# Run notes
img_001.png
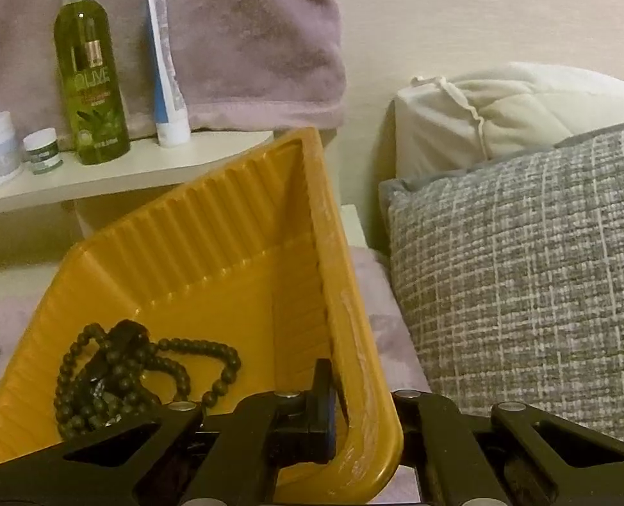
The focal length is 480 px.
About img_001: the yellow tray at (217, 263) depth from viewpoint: 33.2 centimeters
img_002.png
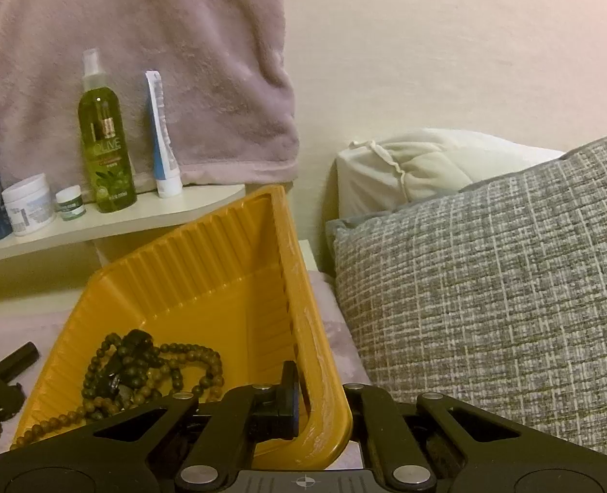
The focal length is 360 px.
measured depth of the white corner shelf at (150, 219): 33.1 centimeters
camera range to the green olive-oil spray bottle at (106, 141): 32.3 centimeters
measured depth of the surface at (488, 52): 40.3 centimeters
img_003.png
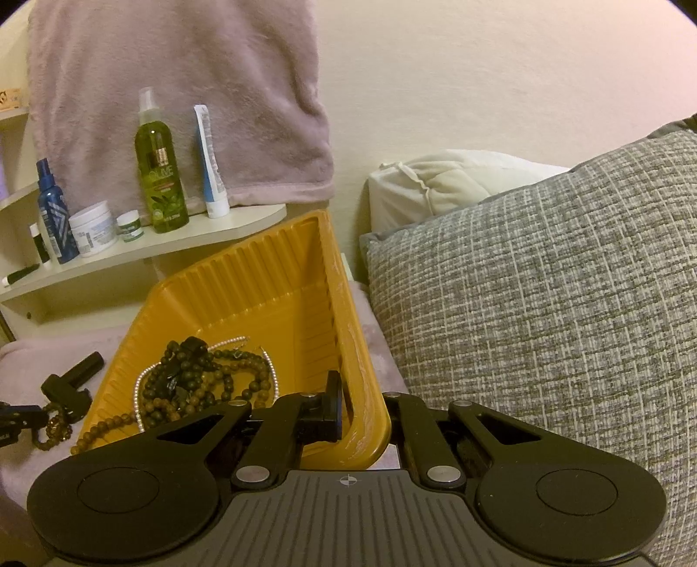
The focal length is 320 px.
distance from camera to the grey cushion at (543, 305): 18.5 centimeters
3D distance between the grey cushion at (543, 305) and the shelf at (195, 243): 32.9 centimeters
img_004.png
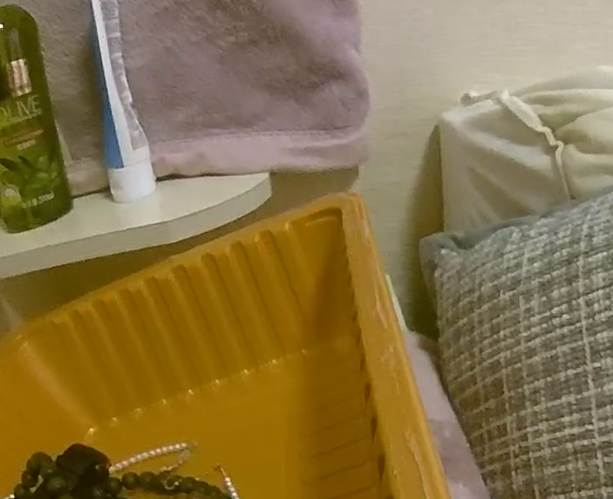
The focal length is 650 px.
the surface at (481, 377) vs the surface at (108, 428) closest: the surface at (481, 377)
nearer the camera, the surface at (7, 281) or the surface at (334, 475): the surface at (334, 475)
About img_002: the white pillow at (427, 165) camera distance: 33.2 centimeters
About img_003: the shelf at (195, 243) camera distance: 31.9 centimeters
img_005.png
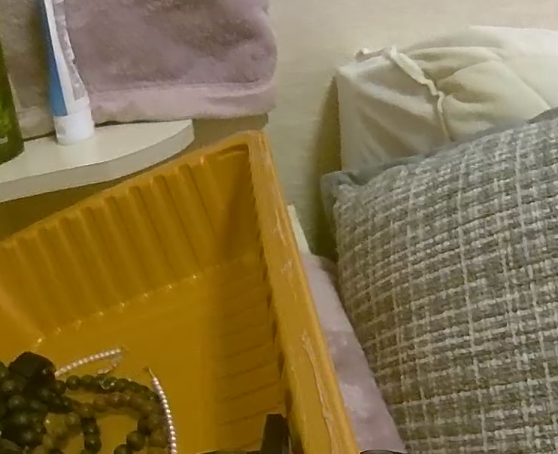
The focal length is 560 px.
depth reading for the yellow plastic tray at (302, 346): 13.1 centimeters
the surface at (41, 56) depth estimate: 36.3 centimeters
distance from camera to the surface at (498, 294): 22.4 centimeters
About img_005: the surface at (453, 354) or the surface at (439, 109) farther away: the surface at (439, 109)
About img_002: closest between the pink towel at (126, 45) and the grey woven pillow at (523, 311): the grey woven pillow
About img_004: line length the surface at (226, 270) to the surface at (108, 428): 10.9 centimeters
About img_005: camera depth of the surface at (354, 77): 40.3 centimeters
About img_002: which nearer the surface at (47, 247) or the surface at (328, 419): the surface at (328, 419)
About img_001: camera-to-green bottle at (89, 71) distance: 32.8 centimeters
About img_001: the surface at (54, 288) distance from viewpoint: 29.1 centimeters
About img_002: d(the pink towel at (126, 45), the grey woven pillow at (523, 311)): 42.9 centimeters
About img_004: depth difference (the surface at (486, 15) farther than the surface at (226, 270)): 9.6 centimeters
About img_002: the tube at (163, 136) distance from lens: 34.2 centimeters
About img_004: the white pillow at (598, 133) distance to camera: 31.6 centimeters
